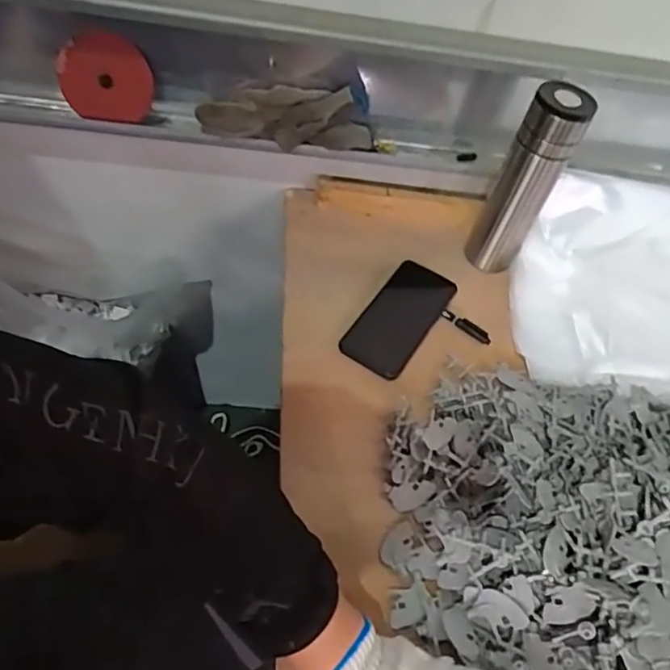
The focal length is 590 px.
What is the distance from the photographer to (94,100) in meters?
0.705

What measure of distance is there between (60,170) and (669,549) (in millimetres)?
825

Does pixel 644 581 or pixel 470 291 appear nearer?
pixel 644 581

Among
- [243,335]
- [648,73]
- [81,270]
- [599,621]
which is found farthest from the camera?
[243,335]

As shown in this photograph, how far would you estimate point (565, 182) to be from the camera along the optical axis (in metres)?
0.754

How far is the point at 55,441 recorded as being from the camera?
1.075ft

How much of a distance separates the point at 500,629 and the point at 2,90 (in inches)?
30.82

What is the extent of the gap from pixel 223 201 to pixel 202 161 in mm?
72

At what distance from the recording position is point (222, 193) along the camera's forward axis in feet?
2.729

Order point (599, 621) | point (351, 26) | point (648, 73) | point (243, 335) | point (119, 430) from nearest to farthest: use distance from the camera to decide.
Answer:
point (119, 430), point (599, 621), point (351, 26), point (648, 73), point (243, 335)

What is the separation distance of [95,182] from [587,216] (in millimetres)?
658

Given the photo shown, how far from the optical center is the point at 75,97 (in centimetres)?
70.5

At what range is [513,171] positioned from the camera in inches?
27.11

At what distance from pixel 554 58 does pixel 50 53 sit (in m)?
0.556

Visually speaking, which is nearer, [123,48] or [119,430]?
[119,430]

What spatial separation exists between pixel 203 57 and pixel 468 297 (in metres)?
0.419

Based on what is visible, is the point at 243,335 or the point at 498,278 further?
the point at 243,335

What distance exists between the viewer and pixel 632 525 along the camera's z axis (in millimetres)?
507

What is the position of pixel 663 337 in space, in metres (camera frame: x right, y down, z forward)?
(0.369, 0.002, 0.667)

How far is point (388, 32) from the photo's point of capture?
2.087 feet

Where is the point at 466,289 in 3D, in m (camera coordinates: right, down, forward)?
(0.167, -0.058, 0.753)

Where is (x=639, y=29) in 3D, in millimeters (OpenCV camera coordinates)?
(447, -448, 872)

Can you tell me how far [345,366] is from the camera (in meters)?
0.659
